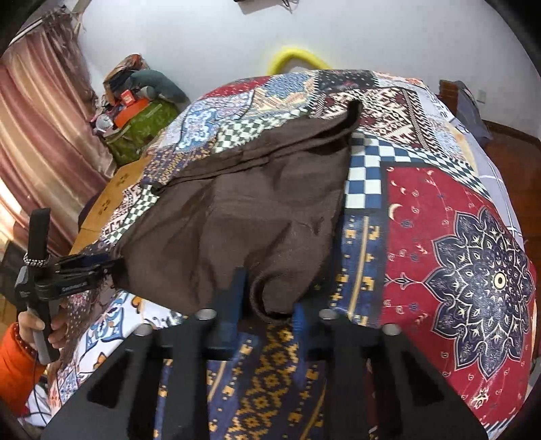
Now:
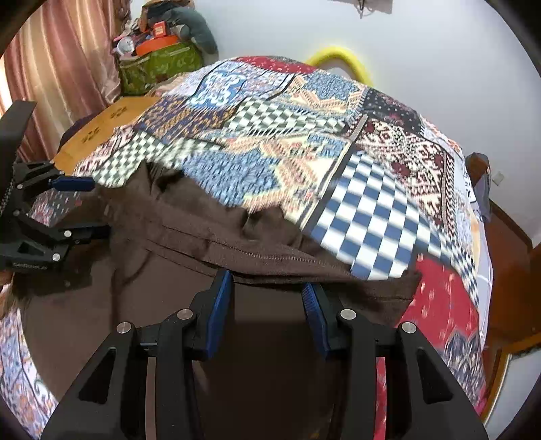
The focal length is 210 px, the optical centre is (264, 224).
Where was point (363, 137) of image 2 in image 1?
[327, 111]
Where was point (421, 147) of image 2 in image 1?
[380, 96]
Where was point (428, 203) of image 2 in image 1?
[401, 135]
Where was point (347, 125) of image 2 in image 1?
[309, 108]
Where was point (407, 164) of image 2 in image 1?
[372, 115]
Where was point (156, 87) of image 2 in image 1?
[146, 148]
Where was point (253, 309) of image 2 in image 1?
[254, 253]
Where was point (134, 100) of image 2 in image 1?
[131, 165]
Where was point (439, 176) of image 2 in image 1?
[405, 111]
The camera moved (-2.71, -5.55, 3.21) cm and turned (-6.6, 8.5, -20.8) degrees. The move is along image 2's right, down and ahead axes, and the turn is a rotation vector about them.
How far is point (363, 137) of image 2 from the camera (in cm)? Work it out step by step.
In image 1: (327, 111)
Lens distortion: too large to triangulate
Depth: about 30.9 cm
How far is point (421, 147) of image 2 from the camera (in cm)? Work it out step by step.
In image 1: (380, 96)
Lens distortion: too large to triangulate
Depth: about 29.1 cm
